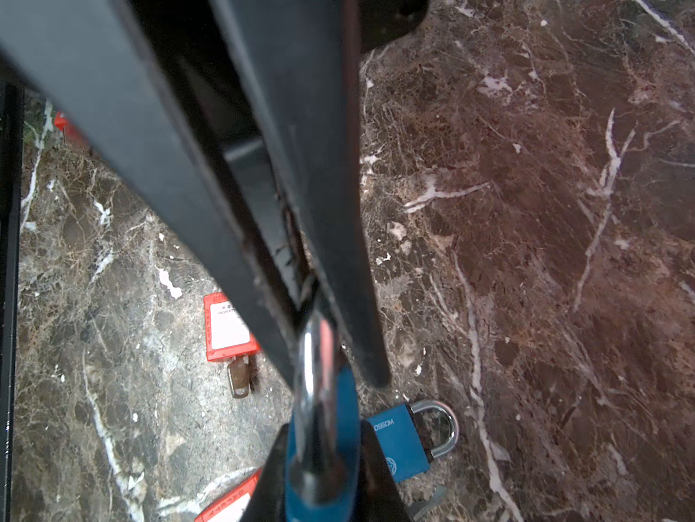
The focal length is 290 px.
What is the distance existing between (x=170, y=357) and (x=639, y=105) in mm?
429

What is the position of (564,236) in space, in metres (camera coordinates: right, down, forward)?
(0.162, -0.017, 0.238)

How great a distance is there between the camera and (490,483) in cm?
19.1

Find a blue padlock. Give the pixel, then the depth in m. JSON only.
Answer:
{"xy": [321, 475], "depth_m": 0.059}

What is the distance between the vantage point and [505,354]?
214mm

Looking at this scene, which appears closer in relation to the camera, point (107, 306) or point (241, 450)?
point (241, 450)

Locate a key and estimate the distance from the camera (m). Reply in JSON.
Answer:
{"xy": [239, 379], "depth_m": 0.197}

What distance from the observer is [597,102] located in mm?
274

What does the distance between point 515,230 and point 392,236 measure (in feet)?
0.308

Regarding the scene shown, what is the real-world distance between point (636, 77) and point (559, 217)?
14.8 cm

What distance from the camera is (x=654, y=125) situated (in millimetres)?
265

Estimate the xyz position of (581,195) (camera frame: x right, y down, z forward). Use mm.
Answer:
(181, -48, 248)

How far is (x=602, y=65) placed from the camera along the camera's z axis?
0.938 ft

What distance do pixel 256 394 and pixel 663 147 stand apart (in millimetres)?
363

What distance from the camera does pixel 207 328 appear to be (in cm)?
20.2

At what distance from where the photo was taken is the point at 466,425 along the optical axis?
0.201m

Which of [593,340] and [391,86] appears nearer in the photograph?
[593,340]

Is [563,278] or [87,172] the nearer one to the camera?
[563,278]

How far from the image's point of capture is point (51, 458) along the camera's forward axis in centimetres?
19.5
